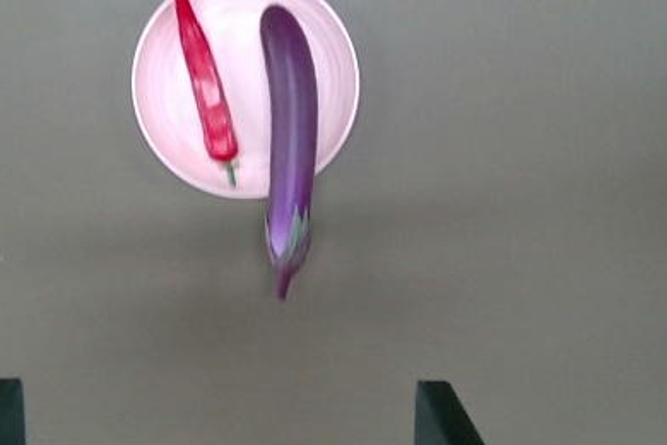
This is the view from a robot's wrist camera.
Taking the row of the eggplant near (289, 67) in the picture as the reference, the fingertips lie below it.
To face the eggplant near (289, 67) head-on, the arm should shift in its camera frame up.
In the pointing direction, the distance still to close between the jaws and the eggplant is 38.7 cm.
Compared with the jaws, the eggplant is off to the right.
